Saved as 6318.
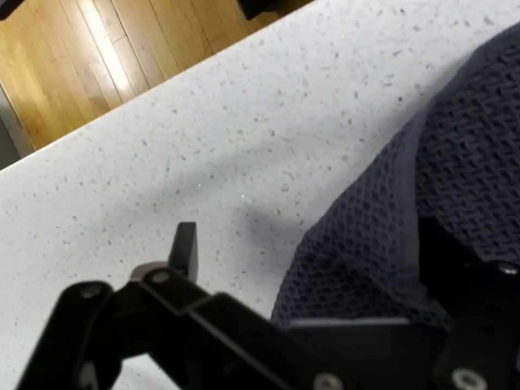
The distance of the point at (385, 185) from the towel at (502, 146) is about 4.9 centimetres.
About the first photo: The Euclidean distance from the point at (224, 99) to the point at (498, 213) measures 12.2 centimetres.
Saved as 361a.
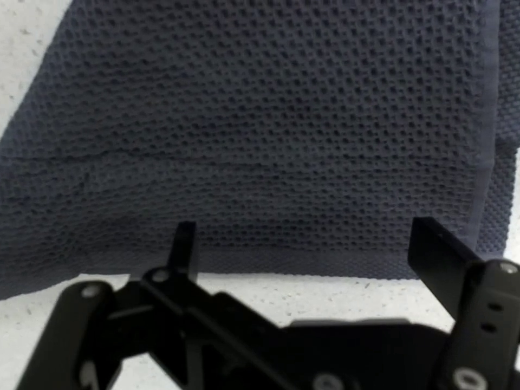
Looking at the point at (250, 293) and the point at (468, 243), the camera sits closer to the point at (468, 243).
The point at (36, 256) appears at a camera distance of 20.0 centimetres.
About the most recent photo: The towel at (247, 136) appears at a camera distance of 19.0 centimetres.
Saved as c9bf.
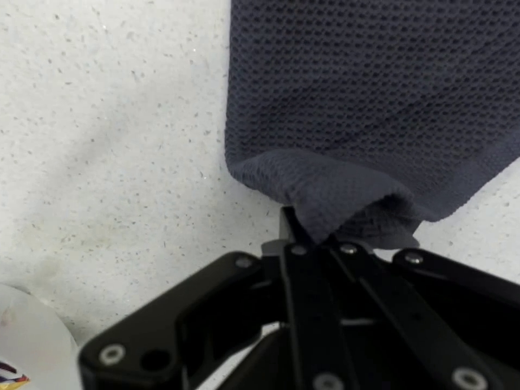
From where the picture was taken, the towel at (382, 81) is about 24.4 centimetres away.
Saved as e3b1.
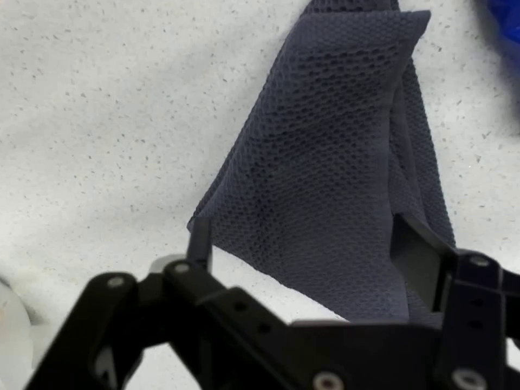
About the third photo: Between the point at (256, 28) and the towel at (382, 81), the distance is 8.3 centimetres.
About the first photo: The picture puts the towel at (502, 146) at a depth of 15.1 centimetres.
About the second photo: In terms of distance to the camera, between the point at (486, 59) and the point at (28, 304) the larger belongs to the point at (28, 304).
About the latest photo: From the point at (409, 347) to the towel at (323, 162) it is 17.4 centimetres.
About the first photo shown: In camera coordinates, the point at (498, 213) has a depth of 15.9 centimetres.
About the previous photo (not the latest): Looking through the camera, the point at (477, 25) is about 23.2 centimetres away.
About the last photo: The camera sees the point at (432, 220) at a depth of 28.8 centimetres.
